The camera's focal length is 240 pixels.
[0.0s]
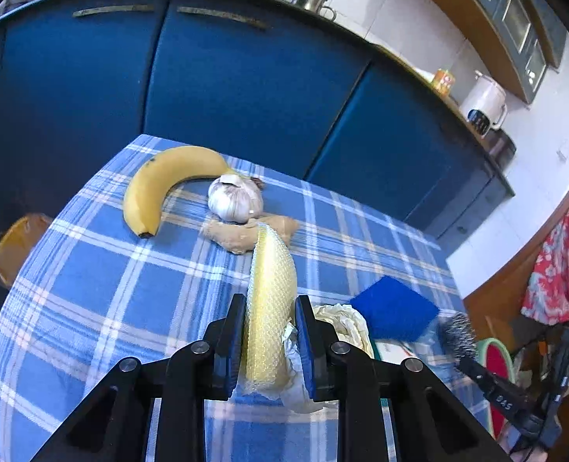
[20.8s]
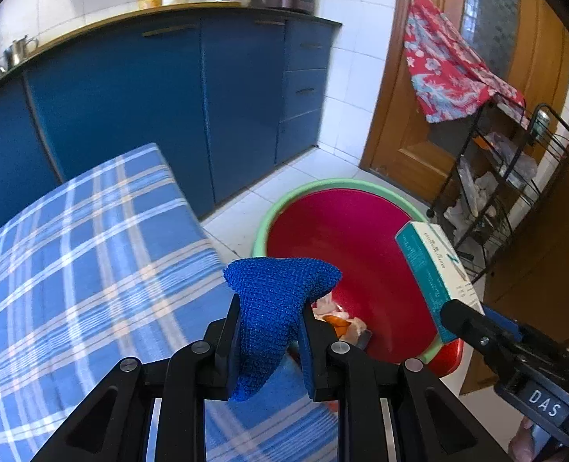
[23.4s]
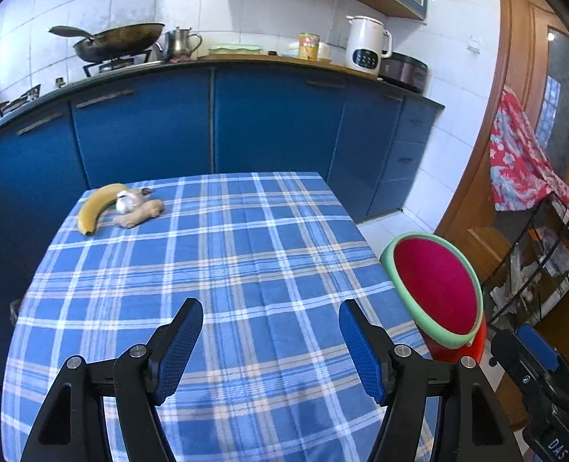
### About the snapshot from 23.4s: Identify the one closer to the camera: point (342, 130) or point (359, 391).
Point (359, 391) sits closer.

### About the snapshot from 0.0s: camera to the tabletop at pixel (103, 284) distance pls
Approximately 137mm.

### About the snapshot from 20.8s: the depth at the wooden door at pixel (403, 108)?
The camera is 951mm from the wooden door at pixel (403, 108).

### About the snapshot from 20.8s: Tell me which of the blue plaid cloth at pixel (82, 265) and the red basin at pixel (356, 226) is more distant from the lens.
The red basin is further away.

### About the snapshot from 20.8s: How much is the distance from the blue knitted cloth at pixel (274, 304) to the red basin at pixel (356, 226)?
Looks like 274mm.

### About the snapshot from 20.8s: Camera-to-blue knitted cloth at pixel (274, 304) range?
About 100mm from the camera.

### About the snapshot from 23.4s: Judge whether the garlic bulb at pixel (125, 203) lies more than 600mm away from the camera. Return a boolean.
false

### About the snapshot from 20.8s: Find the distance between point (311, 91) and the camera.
It's about 1047mm away.

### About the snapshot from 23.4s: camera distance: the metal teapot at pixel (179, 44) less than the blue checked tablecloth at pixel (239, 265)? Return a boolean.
false

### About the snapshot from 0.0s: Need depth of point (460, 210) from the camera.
I'd estimate 886mm.

